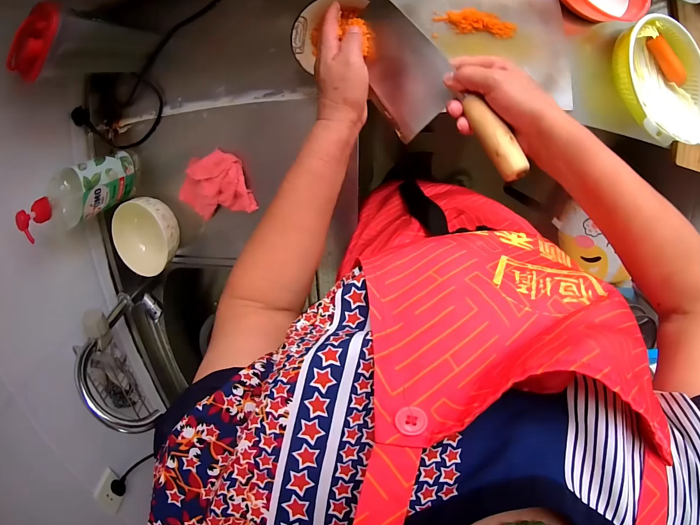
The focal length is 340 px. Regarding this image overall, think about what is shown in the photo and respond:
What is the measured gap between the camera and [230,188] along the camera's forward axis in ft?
1.674

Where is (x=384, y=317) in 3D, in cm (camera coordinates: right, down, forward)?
(2.0, 3.3, 20.4)

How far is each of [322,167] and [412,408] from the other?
0.234 meters

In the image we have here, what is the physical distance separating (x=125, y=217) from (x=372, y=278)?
543 millimetres

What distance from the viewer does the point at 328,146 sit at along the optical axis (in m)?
0.310

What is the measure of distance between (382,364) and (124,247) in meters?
0.588

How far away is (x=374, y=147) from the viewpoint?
1212 millimetres

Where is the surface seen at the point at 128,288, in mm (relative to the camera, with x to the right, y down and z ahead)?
(-466, 54, 607)

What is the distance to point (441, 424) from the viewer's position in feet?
0.512

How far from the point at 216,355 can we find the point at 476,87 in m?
0.312

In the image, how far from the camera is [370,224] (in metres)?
0.533

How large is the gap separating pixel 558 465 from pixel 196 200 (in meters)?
0.588

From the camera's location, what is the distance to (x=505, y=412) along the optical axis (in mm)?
163

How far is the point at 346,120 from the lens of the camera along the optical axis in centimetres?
30.5

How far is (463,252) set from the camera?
242mm

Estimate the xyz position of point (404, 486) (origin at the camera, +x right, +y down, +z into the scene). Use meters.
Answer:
(0.023, 0.105, 0.133)

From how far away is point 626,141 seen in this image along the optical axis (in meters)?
0.383
